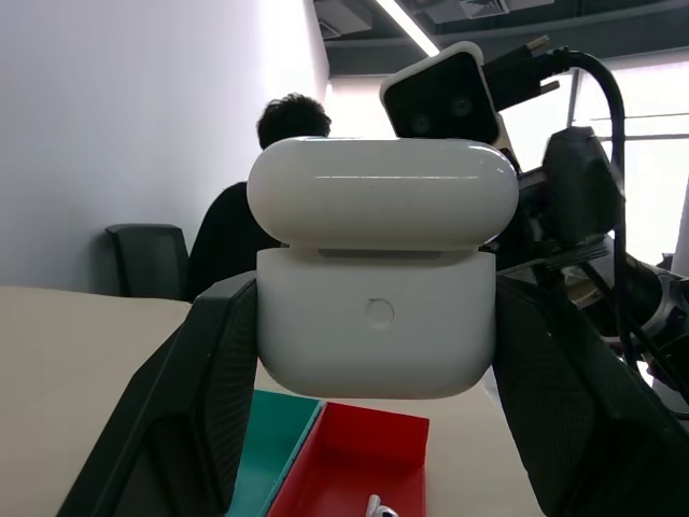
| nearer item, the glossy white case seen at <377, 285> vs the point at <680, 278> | glossy white case seen at <377, 285> |
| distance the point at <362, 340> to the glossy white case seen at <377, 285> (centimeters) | 1.1 |
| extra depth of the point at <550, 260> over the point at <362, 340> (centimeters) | 9.3 |
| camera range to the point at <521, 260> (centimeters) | 18.6 |
